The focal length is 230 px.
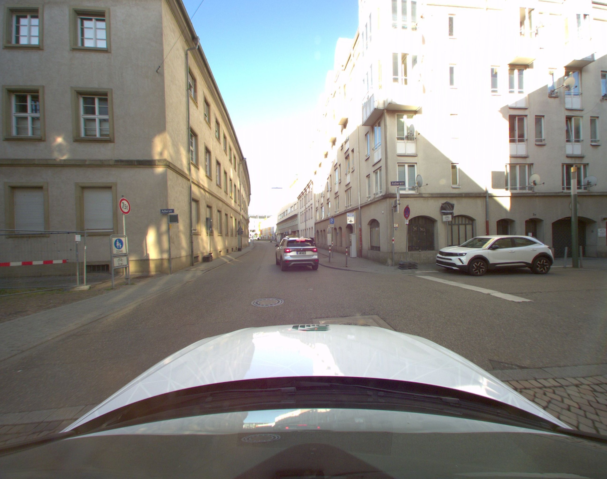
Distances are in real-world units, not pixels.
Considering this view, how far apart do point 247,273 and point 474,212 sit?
477 inches

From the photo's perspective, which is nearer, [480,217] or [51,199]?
[51,199]

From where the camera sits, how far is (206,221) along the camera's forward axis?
1555 centimetres

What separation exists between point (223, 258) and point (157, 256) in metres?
7.28

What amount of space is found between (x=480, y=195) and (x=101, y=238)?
18.9 m

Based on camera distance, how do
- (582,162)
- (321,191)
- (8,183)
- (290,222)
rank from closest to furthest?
(8,183)
(582,162)
(321,191)
(290,222)

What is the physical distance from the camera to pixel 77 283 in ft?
28.5

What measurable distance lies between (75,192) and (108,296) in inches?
278

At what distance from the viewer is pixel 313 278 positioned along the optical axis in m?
8.18

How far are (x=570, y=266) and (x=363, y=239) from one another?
9541 millimetres

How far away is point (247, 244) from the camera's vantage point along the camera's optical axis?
43790 mm

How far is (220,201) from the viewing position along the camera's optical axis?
20.3 meters

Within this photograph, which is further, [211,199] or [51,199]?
[211,199]

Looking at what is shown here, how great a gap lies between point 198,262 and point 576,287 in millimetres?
16382

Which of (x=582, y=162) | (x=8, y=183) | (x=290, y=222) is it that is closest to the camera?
(x=8, y=183)

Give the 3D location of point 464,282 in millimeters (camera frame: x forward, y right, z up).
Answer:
(7207, 4957, -1379)

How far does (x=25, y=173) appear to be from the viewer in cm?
1004

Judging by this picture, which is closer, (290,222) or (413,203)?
(413,203)

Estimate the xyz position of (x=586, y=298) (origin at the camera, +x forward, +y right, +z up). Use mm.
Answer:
(5114, 6271, -1333)

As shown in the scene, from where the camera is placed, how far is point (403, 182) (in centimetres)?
1198

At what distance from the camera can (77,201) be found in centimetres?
1022

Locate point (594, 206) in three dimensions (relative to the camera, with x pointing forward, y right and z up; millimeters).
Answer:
(12818, 16177, 1762)

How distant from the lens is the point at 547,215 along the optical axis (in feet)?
41.3
